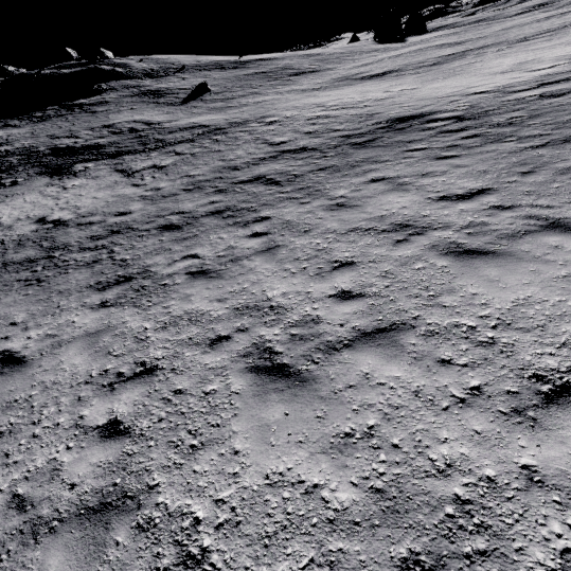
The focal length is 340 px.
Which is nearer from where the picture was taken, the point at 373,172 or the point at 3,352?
the point at 3,352

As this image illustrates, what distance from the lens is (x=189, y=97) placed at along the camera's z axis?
39.0 meters

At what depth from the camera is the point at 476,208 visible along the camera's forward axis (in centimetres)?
730

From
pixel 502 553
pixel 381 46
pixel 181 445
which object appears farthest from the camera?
pixel 381 46

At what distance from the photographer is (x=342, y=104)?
23.2 m

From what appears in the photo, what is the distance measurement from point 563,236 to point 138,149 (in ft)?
83.6

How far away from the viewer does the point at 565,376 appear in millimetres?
3632

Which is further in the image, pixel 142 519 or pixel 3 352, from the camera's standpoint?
pixel 3 352

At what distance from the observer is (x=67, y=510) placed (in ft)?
13.4

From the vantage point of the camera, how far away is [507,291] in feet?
16.2

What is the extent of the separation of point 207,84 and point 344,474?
4637 cm

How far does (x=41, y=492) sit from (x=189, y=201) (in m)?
10.8

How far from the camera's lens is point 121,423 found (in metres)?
4.97

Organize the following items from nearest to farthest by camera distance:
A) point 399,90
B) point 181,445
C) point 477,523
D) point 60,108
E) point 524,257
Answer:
point 477,523 < point 181,445 < point 524,257 < point 399,90 < point 60,108

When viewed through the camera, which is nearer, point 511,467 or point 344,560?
point 344,560

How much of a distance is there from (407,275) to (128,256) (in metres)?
8.07

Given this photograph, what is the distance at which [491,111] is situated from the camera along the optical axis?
1330cm

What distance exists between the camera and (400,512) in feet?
10.0

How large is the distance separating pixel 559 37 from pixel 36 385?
128 feet

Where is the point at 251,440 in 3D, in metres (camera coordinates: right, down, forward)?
(-0.40, 1.88, 4.13)

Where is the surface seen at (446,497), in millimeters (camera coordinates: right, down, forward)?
(1500, 1968, 3036)

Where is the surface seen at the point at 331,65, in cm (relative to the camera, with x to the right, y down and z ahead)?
(671, -3186, 4918)

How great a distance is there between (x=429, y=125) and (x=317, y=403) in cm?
1379
